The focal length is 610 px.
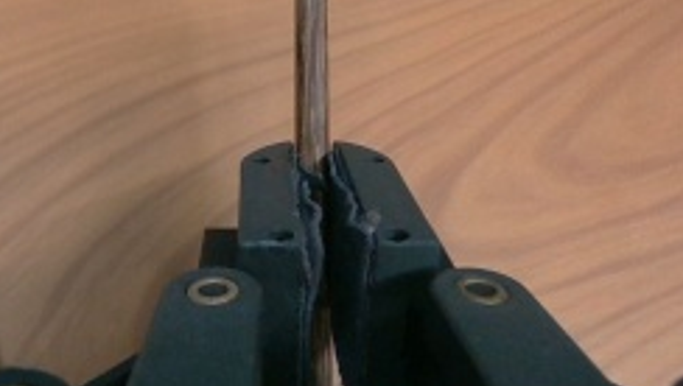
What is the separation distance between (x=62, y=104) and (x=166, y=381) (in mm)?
96

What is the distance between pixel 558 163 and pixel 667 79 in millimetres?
56

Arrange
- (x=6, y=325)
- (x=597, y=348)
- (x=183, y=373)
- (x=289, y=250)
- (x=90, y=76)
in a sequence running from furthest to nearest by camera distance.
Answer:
(x=597, y=348), (x=90, y=76), (x=6, y=325), (x=289, y=250), (x=183, y=373)

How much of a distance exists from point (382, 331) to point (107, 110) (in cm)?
8.8

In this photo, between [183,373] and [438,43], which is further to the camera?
[438,43]

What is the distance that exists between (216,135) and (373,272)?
0.247 ft

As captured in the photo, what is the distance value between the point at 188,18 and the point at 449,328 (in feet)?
0.37

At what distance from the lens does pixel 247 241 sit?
7.9 cm

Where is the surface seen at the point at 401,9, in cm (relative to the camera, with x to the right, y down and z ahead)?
(1.6, -5.2, 17.5)

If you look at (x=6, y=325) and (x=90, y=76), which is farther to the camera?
(x=90, y=76)

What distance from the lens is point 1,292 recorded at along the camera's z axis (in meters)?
0.12

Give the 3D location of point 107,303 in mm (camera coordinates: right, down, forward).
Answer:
(-49, 23, 122)

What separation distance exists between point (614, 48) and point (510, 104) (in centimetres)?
4.7

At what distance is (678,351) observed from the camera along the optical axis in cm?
16.9

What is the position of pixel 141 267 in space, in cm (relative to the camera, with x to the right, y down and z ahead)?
(-4.3, 1.6, 12.7)

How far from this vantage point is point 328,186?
0.324ft

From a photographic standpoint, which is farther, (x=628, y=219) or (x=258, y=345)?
(x=628, y=219)

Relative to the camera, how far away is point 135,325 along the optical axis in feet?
0.40

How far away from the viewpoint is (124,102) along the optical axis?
137 millimetres

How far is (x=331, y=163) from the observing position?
3.99 inches

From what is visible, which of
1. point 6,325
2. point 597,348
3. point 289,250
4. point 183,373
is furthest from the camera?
point 597,348

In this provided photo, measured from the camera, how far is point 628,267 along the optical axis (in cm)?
17.2

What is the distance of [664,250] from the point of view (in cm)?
17.8
